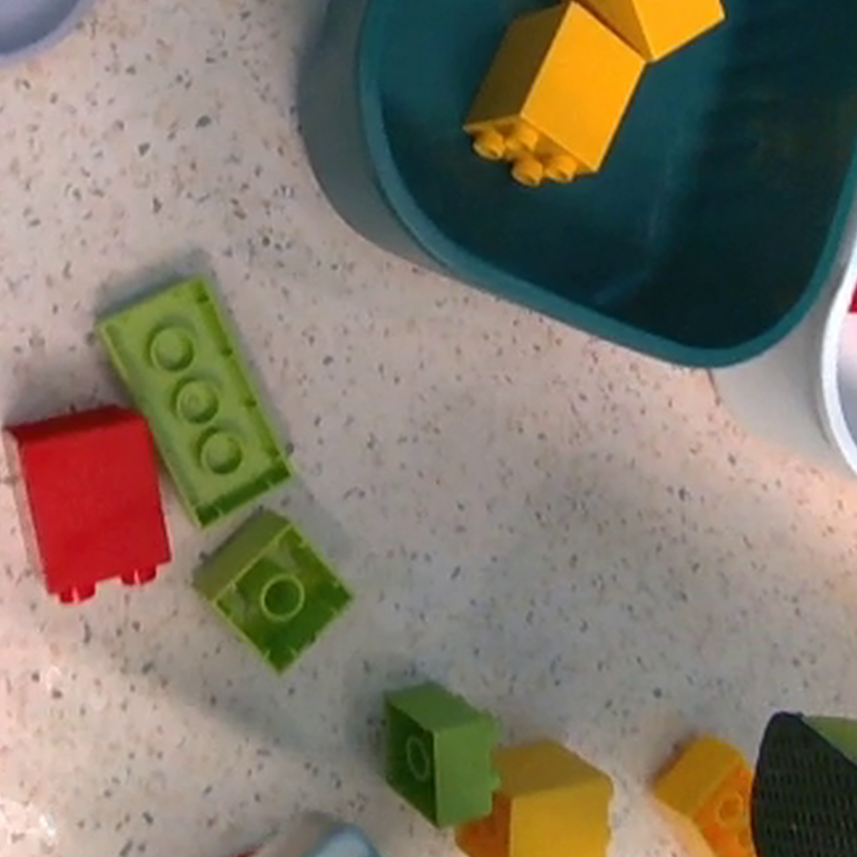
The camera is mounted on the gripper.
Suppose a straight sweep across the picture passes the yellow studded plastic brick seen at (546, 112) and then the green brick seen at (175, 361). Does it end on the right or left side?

left

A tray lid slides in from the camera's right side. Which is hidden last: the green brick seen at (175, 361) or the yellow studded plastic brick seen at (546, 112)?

the green brick

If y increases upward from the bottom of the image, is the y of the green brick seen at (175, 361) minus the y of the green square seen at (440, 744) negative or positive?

positive

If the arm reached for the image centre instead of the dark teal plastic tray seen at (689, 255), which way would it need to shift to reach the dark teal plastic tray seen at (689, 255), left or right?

right

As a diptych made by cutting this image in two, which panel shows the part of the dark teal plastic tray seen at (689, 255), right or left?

right

